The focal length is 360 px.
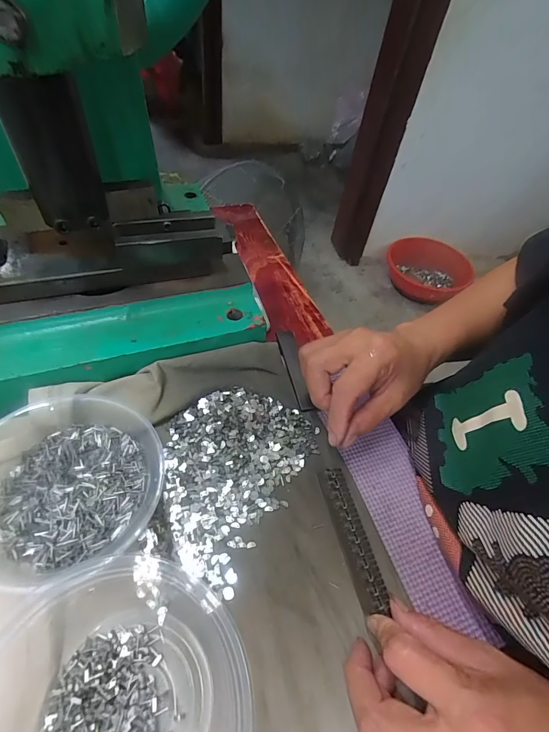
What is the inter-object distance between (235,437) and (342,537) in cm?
10.9

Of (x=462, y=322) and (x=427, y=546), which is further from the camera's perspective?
(x=462, y=322)

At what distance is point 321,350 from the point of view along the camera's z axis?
0.276 m

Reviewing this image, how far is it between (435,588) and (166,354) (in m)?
0.270

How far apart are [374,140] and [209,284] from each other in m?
1.241

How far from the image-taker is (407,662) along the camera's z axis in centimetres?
18.1

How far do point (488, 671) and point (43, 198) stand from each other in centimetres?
40.2

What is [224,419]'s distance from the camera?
30.2cm

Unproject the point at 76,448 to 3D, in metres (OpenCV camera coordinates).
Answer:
(-0.143, 0.059, 0.262)

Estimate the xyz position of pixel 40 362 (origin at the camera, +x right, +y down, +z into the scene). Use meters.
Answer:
(-0.179, -0.003, 0.278)

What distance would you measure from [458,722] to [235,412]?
0.726 ft

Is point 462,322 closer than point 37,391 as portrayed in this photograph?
No

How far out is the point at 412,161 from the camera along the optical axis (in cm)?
136.4

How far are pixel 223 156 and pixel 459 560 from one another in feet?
9.403

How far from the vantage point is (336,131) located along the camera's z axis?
223.1 centimetres

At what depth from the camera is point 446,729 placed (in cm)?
16.7

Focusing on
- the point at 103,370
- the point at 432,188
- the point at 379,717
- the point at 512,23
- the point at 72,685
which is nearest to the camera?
the point at 379,717

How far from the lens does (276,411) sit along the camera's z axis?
1.049ft

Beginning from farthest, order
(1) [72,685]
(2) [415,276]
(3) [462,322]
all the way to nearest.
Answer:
1. (2) [415,276]
2. (3) [462,322]
3. (1) [72,685]

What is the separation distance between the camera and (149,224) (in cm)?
30.9

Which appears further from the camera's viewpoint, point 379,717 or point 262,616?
point 262,616

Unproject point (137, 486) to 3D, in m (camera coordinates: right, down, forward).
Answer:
(-0.093, 0.082, 0.247)

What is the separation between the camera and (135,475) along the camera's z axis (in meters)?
0.253
